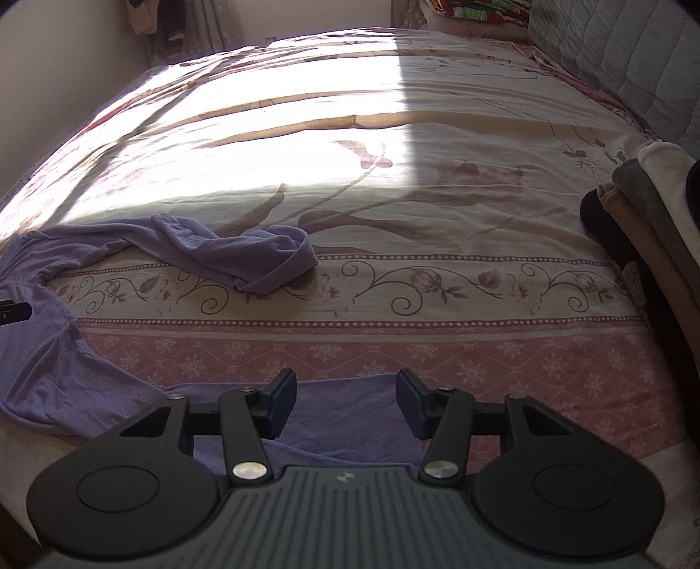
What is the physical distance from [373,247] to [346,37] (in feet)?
4.23

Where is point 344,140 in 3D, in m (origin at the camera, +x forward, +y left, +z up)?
(0.413, -0.001, 0.217)

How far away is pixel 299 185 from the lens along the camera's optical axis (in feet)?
1.15

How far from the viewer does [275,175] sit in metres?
0.37

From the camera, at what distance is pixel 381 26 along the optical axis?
1761 millimetres

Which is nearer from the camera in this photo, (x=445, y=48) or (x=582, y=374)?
(x=582, y=374)

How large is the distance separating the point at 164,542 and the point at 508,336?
0.777 feet

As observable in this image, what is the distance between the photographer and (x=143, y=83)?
1.08 m

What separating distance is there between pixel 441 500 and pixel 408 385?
0.06m

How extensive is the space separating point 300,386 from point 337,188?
8.75 inches

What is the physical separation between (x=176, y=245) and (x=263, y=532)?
300 mm

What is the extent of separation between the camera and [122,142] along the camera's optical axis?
0.56m

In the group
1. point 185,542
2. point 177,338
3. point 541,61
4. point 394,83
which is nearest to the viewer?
point 185,542

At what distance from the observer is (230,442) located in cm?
6.6

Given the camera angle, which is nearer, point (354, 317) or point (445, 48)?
point (354, 317)

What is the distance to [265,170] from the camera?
1.251 ft

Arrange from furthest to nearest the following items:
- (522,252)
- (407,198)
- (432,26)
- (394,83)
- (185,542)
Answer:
(432,26), (394,83), (407,198), (522,252), (185,542)

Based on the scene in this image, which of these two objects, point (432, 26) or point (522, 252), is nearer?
point (522, 252)

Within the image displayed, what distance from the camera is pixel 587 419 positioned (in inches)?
6.64

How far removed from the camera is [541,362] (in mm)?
202

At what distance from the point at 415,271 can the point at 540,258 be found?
0.12 meters

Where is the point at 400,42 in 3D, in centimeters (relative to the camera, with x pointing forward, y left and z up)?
(91.7, -20.9, 94.1)

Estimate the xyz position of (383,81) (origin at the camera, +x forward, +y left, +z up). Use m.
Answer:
(0.590, -0.084, 0.468)
